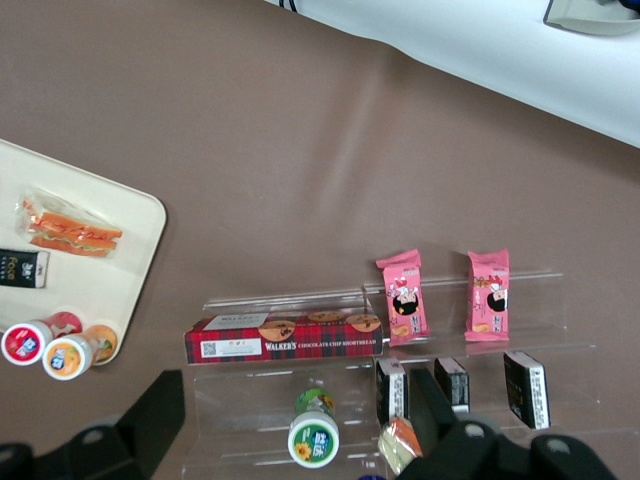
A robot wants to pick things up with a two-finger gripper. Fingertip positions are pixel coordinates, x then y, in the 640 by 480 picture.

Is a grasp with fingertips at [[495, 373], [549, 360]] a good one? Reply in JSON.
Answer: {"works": true}

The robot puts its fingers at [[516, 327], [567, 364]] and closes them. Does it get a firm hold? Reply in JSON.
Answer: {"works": false, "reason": "misses"}

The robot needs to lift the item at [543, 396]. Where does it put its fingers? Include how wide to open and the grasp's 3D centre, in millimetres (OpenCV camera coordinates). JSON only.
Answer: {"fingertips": [[499, 393], [549, 384]], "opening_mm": 63, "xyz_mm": [243, 181, 465]}

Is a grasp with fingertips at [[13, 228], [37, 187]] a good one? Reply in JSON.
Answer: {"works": false, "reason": "slips"}

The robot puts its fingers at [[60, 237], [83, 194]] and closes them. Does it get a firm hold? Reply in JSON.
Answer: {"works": false, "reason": "finger_hits_object"}

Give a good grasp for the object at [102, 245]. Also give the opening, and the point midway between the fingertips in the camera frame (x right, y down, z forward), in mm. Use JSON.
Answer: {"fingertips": [[44, 254], [67, 207]], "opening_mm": 74, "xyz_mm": [-379, -14, 538]}

